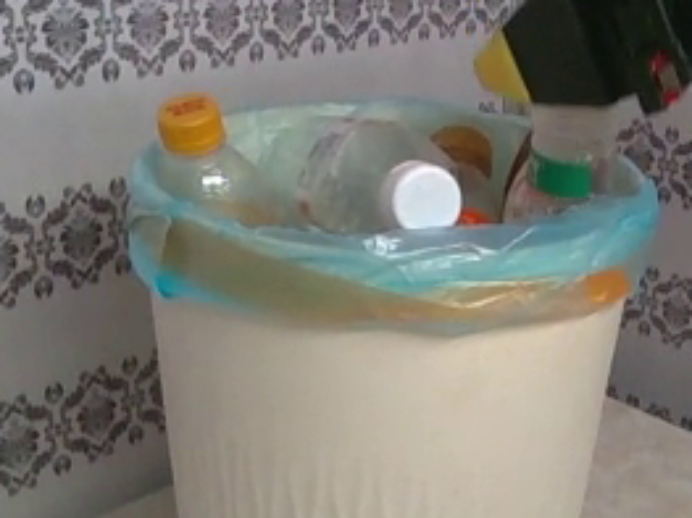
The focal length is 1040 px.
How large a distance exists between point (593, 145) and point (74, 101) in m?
0.35

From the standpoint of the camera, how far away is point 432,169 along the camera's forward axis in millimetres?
438

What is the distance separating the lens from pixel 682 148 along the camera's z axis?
0.89 meters

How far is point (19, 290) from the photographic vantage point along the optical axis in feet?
2.23

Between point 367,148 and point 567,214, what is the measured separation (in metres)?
0.11

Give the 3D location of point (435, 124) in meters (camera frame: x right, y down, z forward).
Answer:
(0.056, -0.083, 0.643)

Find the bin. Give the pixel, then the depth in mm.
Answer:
(393, 498), 470 mm

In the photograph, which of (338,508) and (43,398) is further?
(43,398)

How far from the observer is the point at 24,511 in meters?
0.73

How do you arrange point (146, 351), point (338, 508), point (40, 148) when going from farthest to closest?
1. point (146, 351)
2. point (40, 148)
3. point (338, 508)

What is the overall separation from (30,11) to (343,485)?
350 millimetres

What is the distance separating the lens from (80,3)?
0.66 metres

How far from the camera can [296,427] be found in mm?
463

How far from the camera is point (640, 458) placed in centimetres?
82.6

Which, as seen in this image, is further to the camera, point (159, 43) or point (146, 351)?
point (146, 351)

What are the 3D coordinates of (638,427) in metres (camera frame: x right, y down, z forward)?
(0.253, 0.146, 0.876)

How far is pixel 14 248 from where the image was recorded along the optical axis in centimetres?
67.1

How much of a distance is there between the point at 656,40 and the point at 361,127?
0.543 ft
